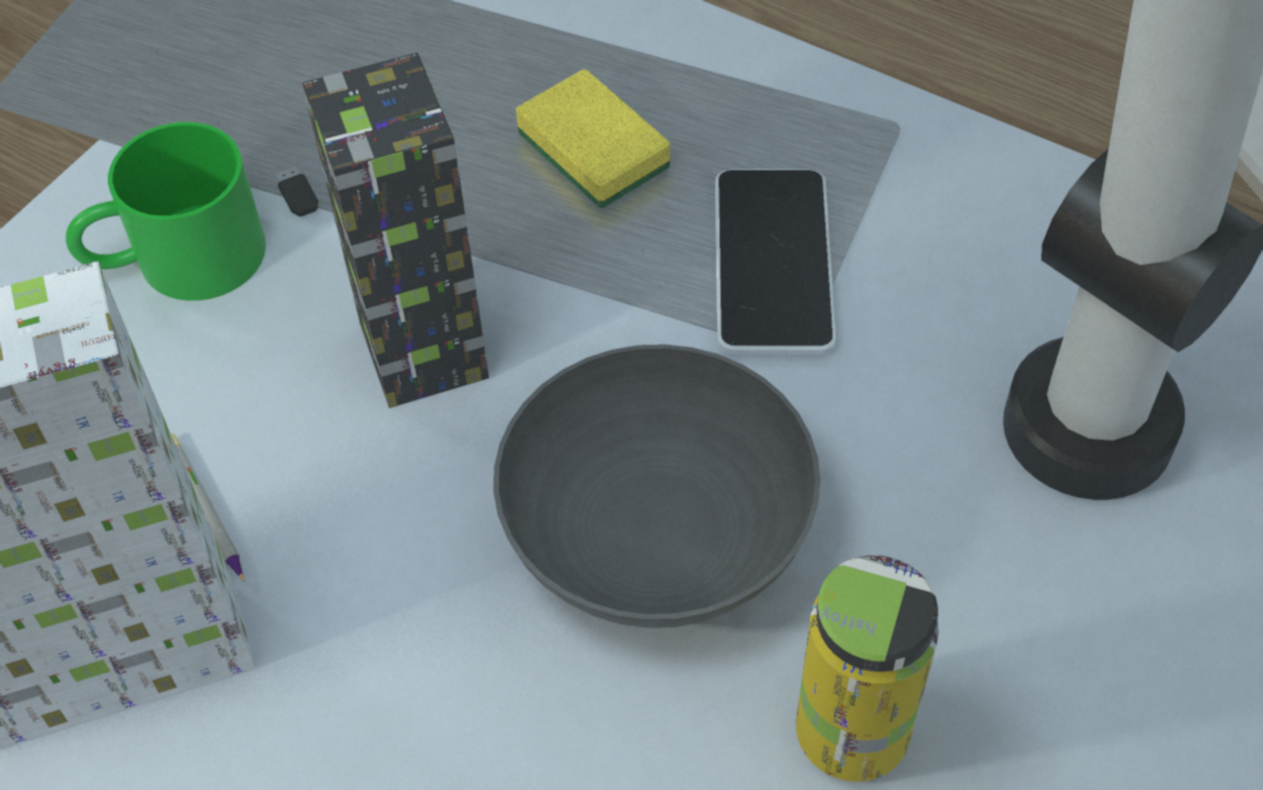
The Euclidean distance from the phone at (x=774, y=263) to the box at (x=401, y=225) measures 277 millimeters.
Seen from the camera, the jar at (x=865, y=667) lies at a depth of 787 millimeters.
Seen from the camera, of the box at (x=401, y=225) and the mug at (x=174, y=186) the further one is the mug.
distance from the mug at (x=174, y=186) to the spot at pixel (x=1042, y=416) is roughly 575 millimeters
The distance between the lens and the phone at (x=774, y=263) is 1090 millimeters.
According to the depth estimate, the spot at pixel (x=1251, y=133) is 1752 millimeters from the camera.
